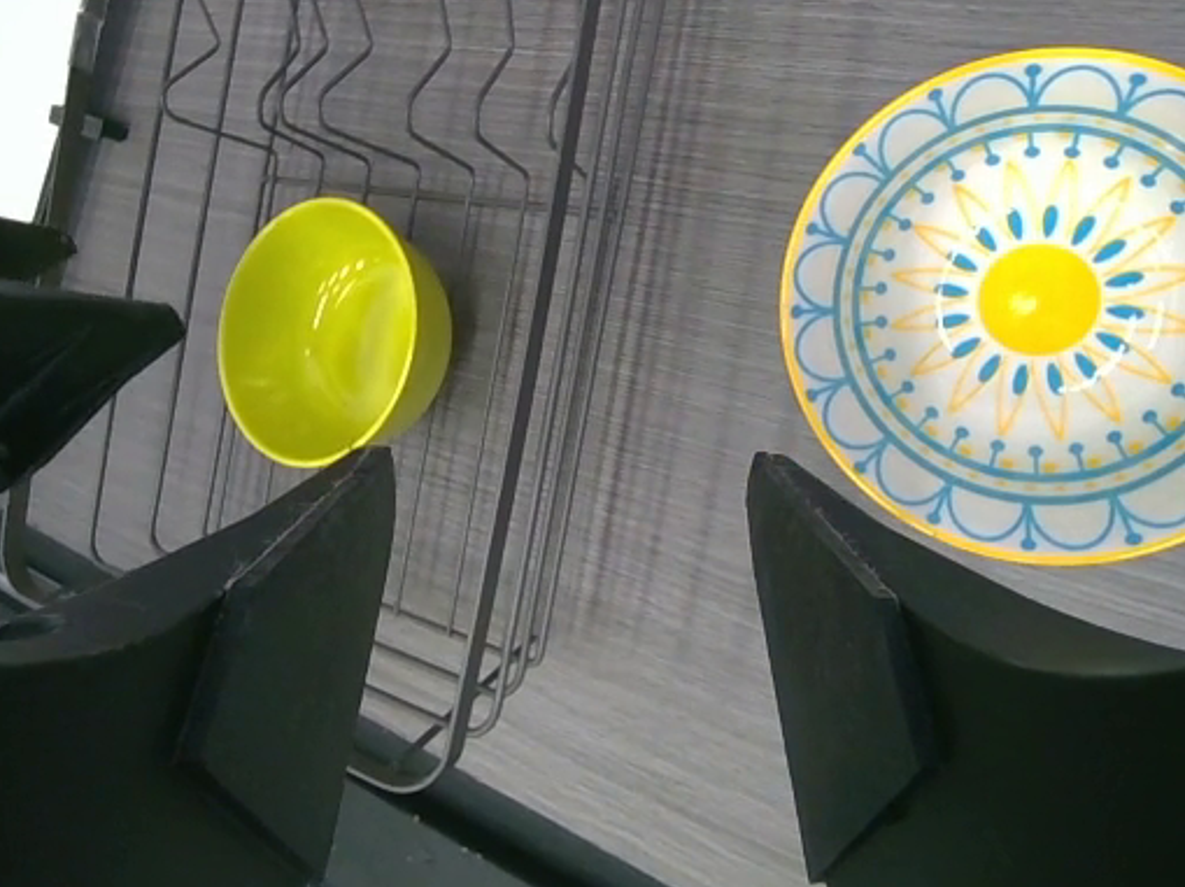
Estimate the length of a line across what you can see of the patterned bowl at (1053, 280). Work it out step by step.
True size ≈ 12.1 cm
Edge pixels: (1052, 50), (1052, 562)
Size in the image = 562 − 50 = 512 px
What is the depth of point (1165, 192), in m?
0.23
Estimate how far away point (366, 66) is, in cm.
47.1
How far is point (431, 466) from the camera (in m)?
0.44
